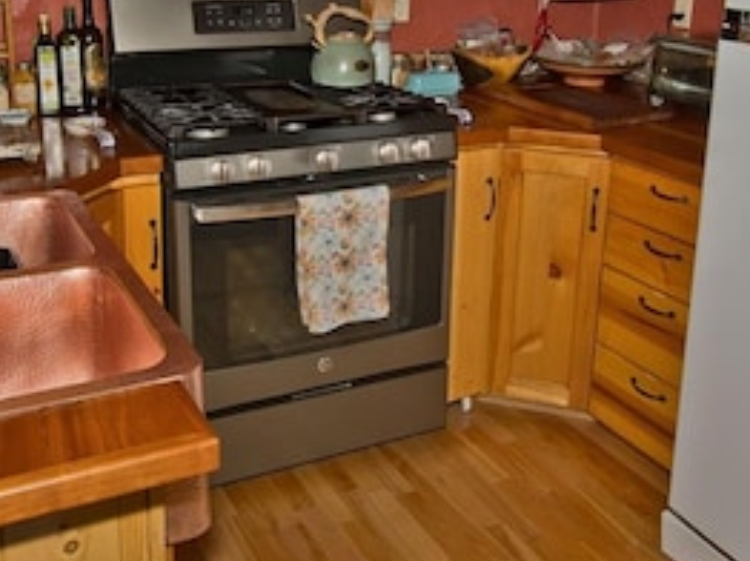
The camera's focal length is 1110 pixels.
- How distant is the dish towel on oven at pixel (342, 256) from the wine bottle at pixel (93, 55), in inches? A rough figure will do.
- approx. 29 in
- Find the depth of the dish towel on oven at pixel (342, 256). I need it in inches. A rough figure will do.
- approx. 93 in
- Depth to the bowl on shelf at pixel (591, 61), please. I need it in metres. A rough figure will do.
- approx. 2.93 m
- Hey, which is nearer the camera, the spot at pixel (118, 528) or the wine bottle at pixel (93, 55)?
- the spot at pixel (118, 528)
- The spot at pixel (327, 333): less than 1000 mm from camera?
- nope
